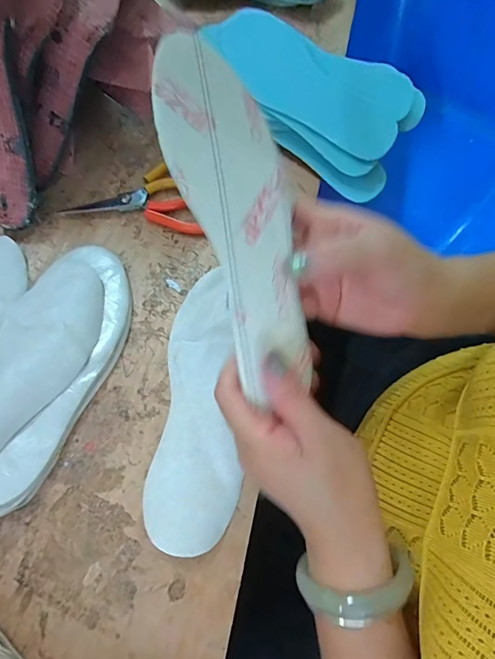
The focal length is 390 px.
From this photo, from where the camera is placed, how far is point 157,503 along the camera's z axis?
30.3cm

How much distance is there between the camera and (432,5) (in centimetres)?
80.5

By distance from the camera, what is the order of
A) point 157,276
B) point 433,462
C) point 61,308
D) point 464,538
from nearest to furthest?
point 464,538
point 433,462
point 61,308
point 157,276

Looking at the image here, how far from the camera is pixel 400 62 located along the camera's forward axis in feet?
3.144

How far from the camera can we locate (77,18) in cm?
36.6

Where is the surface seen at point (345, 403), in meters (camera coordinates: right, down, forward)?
(0.141, 0.107, 0.564)

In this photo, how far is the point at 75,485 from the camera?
1.045 feet

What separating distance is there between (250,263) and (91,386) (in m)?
0.198

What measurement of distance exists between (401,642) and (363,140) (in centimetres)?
41.2

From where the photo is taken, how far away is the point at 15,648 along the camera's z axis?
0.275m

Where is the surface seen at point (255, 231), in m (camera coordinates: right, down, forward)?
(0.005, -0.059, 0.235)

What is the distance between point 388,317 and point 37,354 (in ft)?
0.934

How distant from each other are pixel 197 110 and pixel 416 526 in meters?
0.306

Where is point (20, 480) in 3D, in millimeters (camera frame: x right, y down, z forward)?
(-179, 120, 309)

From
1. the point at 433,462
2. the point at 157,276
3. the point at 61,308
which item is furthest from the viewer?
the point at 157,276

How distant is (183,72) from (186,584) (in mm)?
338

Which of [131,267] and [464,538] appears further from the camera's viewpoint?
[131,267]

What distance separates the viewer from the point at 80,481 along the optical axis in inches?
12.58

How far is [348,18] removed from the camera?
1.759ft

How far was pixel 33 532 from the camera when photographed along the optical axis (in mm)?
306

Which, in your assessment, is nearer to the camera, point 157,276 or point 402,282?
point 402,282

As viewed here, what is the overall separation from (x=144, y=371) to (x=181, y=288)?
0.088m

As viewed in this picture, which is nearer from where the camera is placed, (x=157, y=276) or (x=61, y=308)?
(x=61, y=308)
